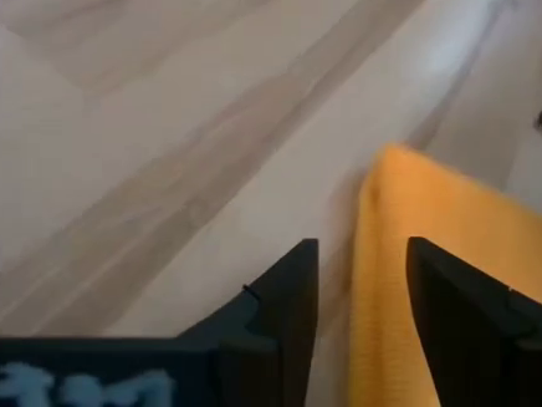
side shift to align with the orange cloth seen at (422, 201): right 2.8 cm
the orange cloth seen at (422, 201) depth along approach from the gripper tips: 4.9 cm
